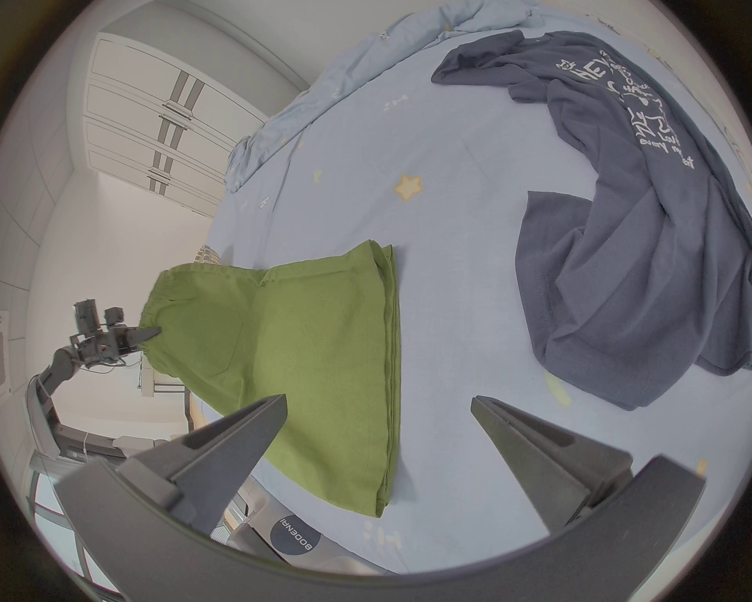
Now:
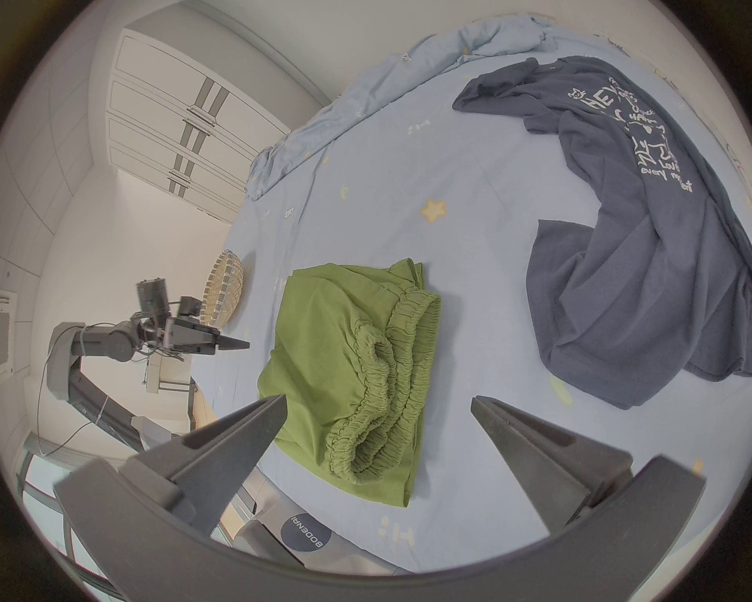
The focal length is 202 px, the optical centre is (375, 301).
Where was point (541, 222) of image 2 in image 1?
[531, 194]
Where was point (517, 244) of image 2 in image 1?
[503, 220]
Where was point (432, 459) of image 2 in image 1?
[412, 465]
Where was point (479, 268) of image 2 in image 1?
[461, 249]
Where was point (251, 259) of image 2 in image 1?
[229, 253]
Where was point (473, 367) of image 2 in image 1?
[455, 363]
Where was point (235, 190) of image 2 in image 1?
[216, 184]
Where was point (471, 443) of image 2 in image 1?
[455, 448]
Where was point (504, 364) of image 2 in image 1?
[491, 360]
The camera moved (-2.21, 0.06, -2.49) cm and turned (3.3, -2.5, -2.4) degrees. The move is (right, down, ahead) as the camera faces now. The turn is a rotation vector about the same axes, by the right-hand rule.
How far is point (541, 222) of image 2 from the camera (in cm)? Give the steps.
Match in image 1: (531, 194)
Lens distortion: too large to triangulate
Depth by eye ≈ 15.7 cm
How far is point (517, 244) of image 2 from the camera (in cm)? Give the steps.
Match in image 1: (503, 220)
Lens distortion: too large to triangulate
Depth by eye ≈ 17.6 cm
